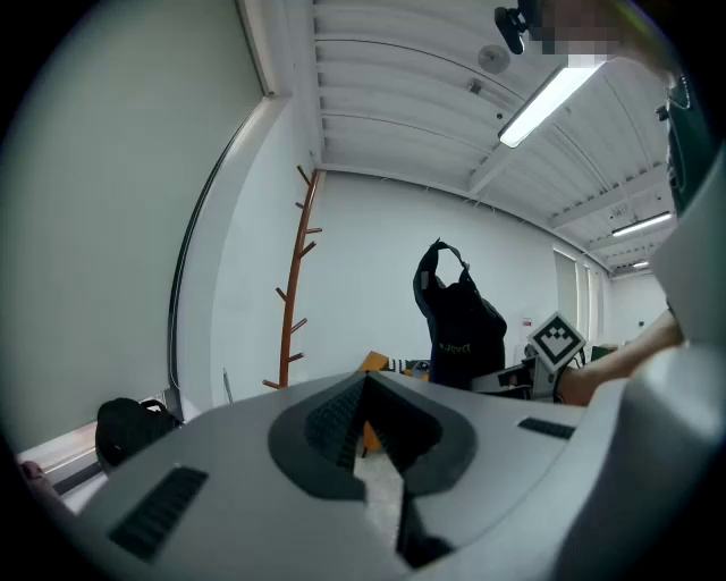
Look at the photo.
distance the point at (339, 185) and the point at (415, 244)
[cm]
108 cm
What is the distance between the camera and the coat rack at pixel (290, 295) (cm)?
56 cm
Depth estimate for the cap at pixel (457, 317), please. [cm]
27 cm
what is distance of the point at (317, 140) to the camera
[cm]
124 cm
If I'm looking through this camera, how far away is the point at (353, 329) (cm)?
162 cm
Depth comparison between the point at (386, 148) and the point at (273, 274): which is farther?
the point at (386, 148)
